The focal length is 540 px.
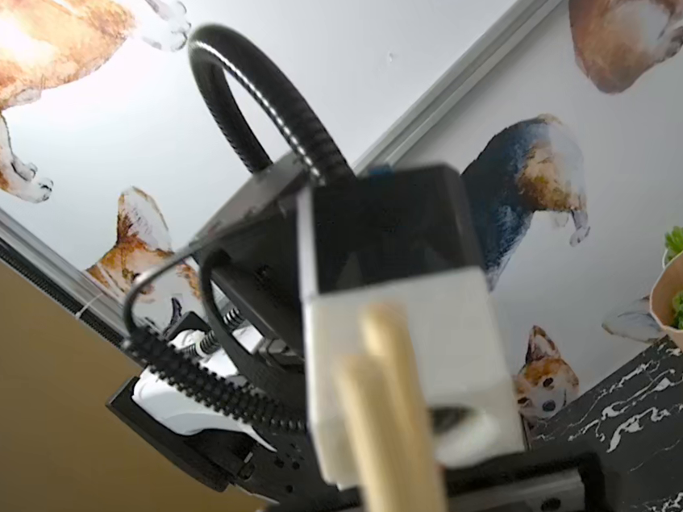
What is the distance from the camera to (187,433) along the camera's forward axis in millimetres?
434

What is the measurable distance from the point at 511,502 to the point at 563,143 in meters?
0.56

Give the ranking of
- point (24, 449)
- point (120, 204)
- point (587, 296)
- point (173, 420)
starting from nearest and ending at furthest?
point (173, 420) < point (587, 296) < point (120, 204) < point (24, 449)

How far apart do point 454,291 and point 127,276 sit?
0.75 m

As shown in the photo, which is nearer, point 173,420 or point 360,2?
point 173,420

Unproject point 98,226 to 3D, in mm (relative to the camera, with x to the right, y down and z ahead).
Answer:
(-281, -29, 747)

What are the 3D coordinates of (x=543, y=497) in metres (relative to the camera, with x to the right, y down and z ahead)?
(0.055, 0.062, 0.136)

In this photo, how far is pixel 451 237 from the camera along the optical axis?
0.08m

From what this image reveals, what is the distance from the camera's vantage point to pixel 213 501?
3.334 ft

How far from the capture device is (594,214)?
643 millimetres

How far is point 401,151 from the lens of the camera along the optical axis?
0.64 meters

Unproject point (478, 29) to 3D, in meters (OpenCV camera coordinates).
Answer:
(0.154, -0.230, 0.593)

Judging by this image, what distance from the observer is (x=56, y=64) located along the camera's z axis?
2.239ft

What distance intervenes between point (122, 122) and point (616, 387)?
66.8cm

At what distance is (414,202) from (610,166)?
2.064 ft

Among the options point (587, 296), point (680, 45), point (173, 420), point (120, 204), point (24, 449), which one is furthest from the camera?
point (24, 449)

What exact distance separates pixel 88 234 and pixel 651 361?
2.367 feet

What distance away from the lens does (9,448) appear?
103.6 centimetres

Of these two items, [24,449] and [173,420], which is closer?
[173,420]

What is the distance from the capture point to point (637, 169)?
61.1 centimetres

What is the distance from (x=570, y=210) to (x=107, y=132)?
0.55m

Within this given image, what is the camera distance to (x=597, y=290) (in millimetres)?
679

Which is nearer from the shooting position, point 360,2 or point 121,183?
point 360,2
